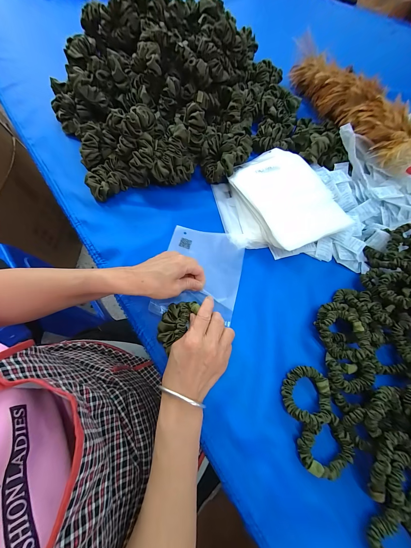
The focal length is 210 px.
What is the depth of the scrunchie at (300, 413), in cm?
27.9
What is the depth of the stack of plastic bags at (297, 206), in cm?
41.0
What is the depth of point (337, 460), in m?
0.242
